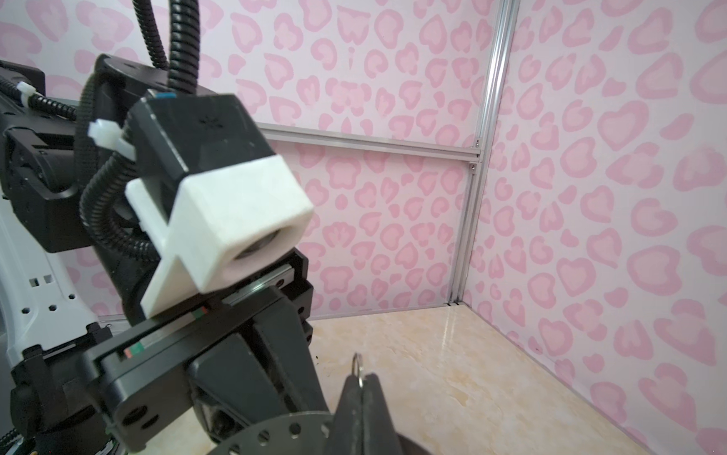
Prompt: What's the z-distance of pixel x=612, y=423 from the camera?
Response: About 0.480 m.

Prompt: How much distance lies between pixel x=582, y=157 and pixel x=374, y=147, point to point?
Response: About 0.417 m.

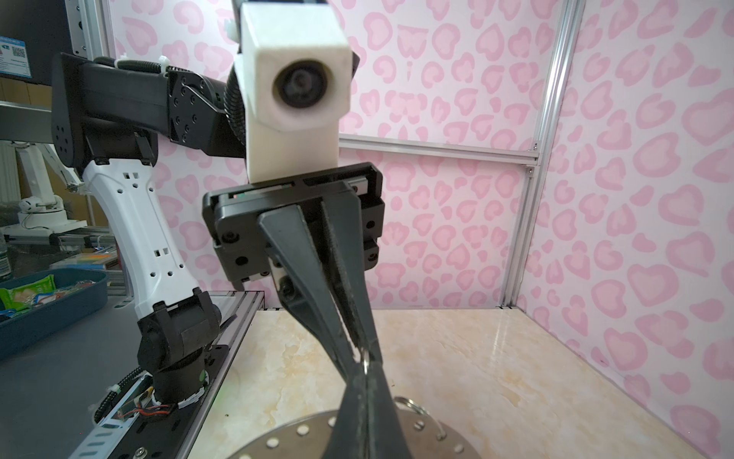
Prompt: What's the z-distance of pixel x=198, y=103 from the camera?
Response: About 0.209 m.

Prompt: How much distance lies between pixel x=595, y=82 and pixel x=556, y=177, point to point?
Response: About 0.207 m.

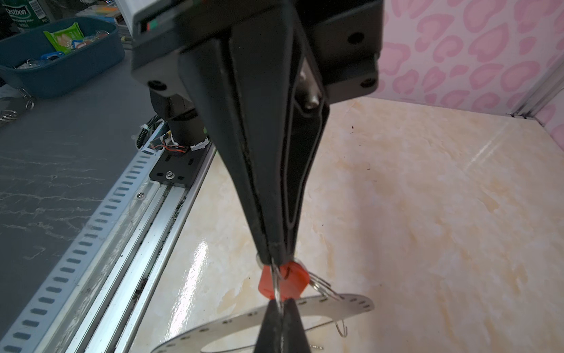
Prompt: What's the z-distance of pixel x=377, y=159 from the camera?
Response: About 0.435 m.

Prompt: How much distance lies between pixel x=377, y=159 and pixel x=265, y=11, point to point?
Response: About 0.407 m.

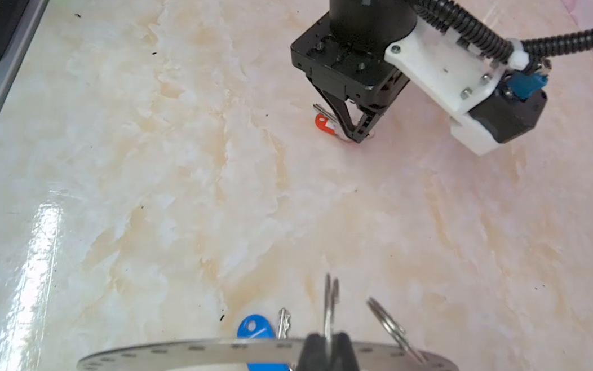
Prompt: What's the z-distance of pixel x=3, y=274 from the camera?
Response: About 0.256 m.

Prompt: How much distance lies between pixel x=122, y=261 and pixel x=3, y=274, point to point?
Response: About 0.066 m.

